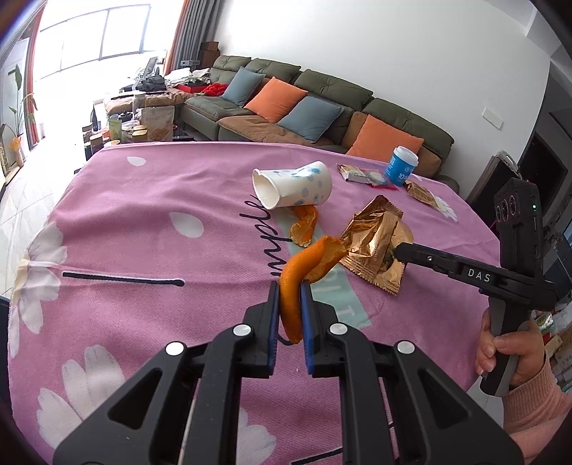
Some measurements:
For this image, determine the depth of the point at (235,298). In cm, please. About 15.8 centimeters.
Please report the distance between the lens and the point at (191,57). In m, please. About 2.350 meters.
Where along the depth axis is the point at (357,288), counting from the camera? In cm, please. About 19.8 centimeters.
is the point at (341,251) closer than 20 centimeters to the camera Yes.
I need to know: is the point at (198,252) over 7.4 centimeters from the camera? Yes.
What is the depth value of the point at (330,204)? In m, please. About 0.292 meters.
